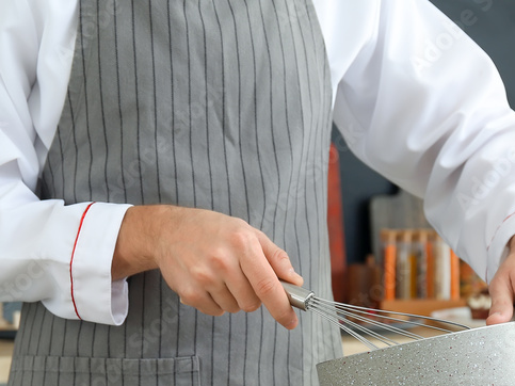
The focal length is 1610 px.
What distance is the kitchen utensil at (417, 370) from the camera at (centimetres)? approx. 123.4 cm
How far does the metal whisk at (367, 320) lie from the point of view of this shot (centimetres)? approx. 136.9 cm
